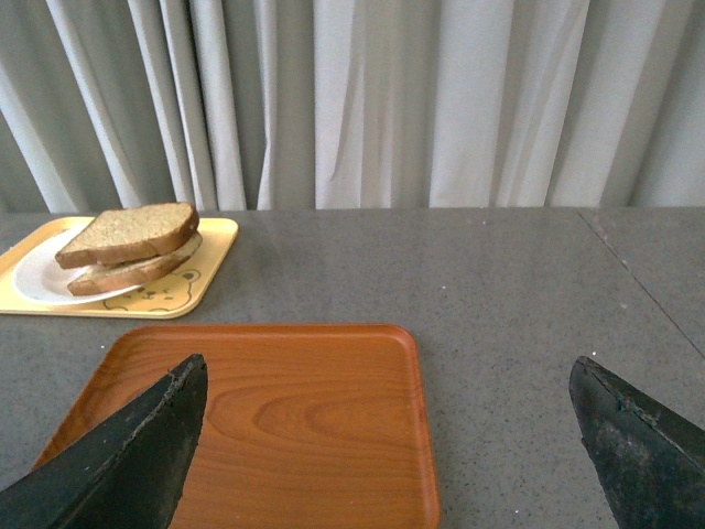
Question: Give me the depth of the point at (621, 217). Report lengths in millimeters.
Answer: 672

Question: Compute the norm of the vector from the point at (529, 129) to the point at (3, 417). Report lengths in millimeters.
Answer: 684

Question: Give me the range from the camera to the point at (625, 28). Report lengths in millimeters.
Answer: 545

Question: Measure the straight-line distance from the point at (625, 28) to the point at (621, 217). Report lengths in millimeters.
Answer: 267

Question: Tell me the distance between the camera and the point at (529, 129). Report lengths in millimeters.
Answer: 611

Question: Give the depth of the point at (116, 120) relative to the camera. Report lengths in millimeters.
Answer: 644

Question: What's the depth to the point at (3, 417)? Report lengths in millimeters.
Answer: 386

